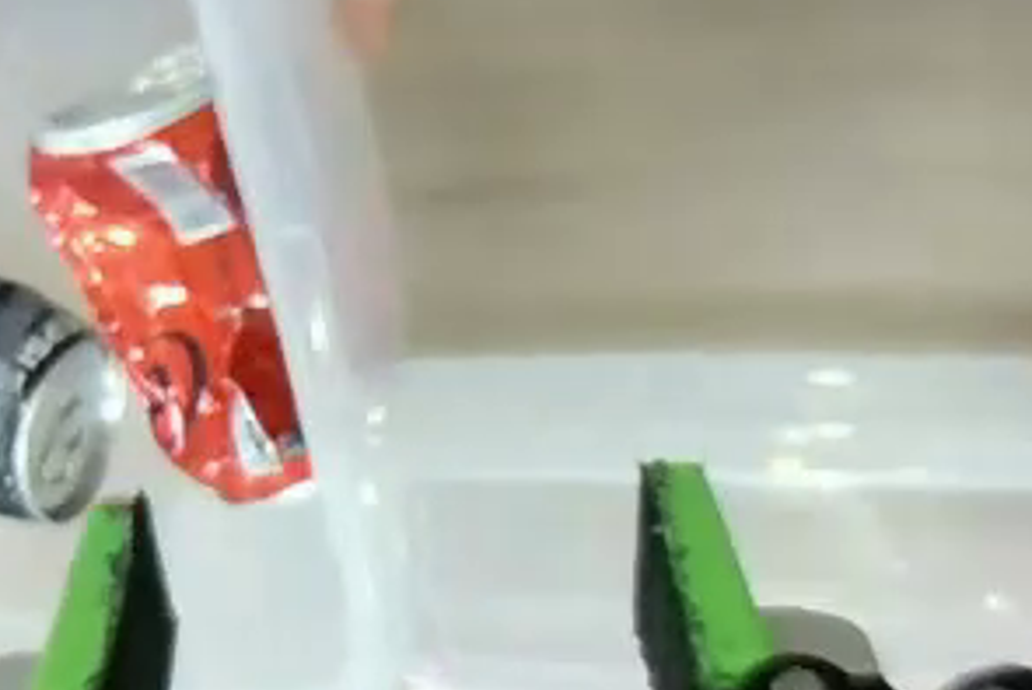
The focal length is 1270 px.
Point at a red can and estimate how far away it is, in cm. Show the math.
Pixel: (138, 204)
Endpoints: (108, 99), (221, 496)
Size in the image = √((221 − 108)² + (496 − 99)²) = 413 px
True size ≈ 9.2 cm
Depth = focal length × true size / size in the image = 1270 × 9.2 / 413 = 28.3 cm
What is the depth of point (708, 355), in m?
0.40
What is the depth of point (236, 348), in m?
0.27
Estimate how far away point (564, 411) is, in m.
0.41
